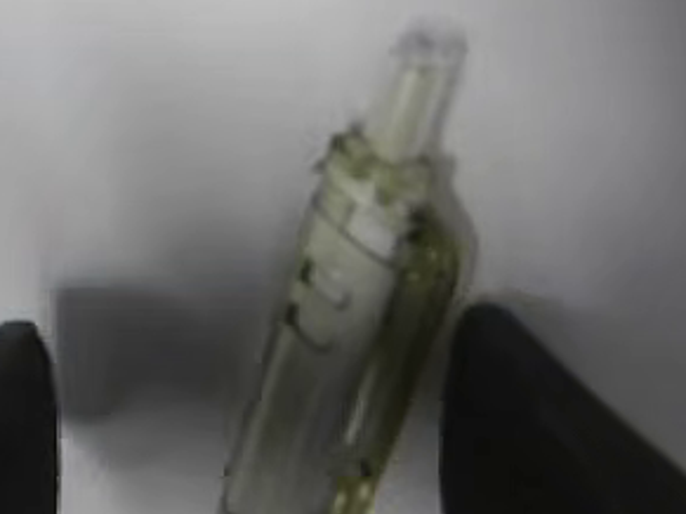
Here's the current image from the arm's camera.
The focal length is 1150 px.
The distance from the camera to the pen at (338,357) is 11.1 cm.
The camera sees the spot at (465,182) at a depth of 10.5 cm.
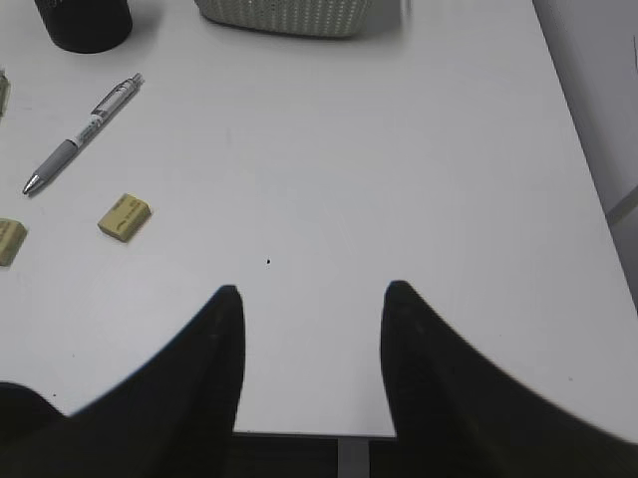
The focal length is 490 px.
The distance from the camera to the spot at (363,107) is 44.6 cm.
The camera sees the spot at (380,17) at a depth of 51.4 cm.
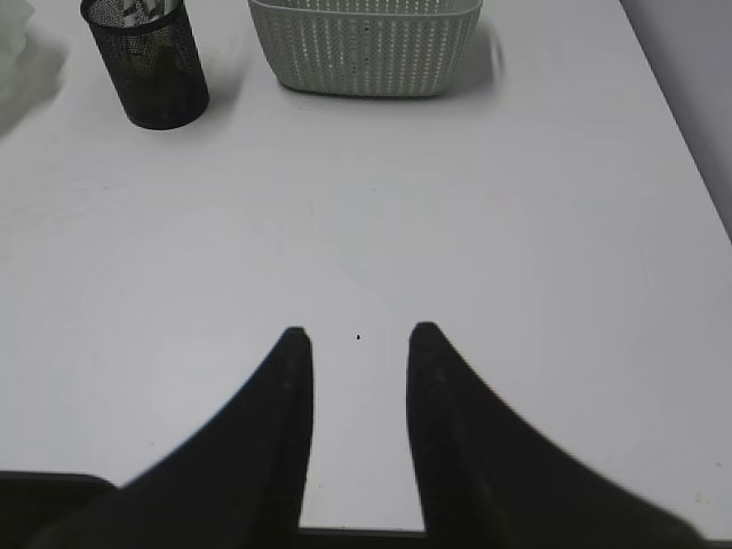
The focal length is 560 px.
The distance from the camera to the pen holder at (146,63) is 44.8 cm.
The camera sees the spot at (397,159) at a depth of 47.2 cm.
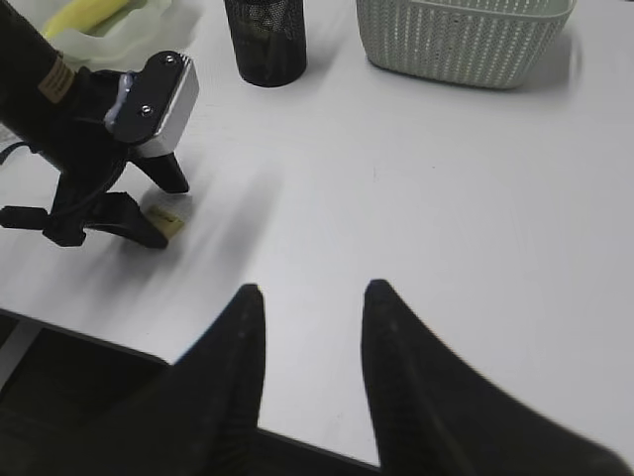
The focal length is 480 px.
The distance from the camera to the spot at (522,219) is 39.5 cm.
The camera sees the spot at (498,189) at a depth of 41.5 cm.
